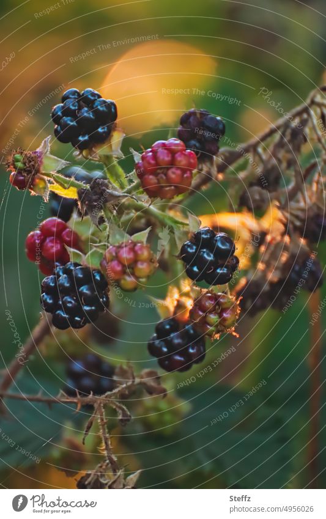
Q1. How far from the surface at (x=306, y=132) is the dark purple berry at (x=176, y=345), in mm? Reply in plain English.
A1. Looks like 73mm.

Q2. Please determine how far apart the surface at (x=251, y=19) and the surface at (x=0, y=189) are. Answer in mm. Reply in plain English.
A2. Close to 101mm.

Q3. Which is the far one, the dark purple berry at (x=176, y=345) or the surface at (x=251, y=19)? Reply in plain English.
A3. The surface at (x=251, y=19) is the farther one.

Q4. I want to know how far the surface at (x=0, y=189) is from the camera. Answer in mm. Reply in plain English.
A4. Depth: 271mm.

